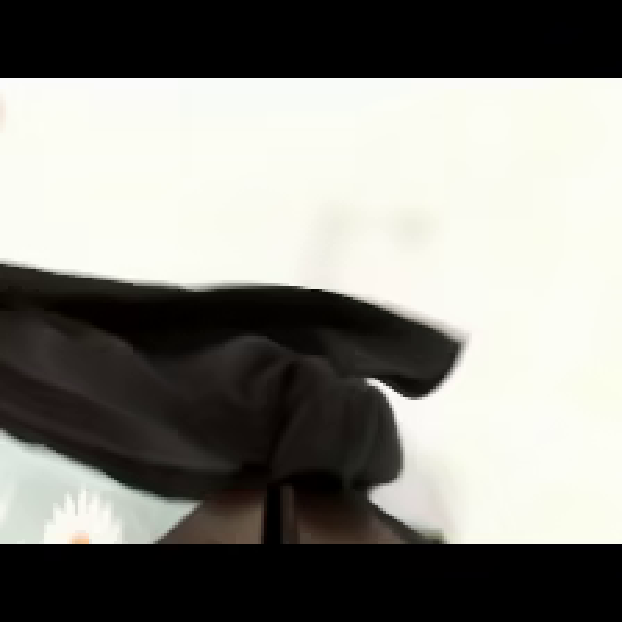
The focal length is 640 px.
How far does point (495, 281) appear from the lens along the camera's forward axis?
1.485ft

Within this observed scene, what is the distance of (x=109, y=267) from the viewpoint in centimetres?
67.6

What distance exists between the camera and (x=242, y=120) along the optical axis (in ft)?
1.956

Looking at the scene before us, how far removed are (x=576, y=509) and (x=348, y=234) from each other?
0.263 metres

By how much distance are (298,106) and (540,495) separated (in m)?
0.374

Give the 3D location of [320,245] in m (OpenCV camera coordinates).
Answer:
(0.043, -0.085, 0.539)

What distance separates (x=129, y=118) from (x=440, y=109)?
1.141 ft

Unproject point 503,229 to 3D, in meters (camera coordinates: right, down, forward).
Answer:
(0.165, -0.082, 0.450)

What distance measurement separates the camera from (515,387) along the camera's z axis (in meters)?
0.440

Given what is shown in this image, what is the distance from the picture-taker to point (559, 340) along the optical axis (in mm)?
428

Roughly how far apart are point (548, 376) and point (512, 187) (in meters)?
0.135

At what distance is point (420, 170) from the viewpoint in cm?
49.2

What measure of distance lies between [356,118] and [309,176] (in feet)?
0.200

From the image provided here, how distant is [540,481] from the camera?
16.69 inches

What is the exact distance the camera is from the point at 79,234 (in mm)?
709

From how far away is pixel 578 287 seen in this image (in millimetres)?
422

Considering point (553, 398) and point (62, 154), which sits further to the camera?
point (62, 154)

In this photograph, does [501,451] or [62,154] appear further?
[62,154]

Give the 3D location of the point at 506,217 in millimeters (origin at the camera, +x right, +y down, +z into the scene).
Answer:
(167, -90, 449)
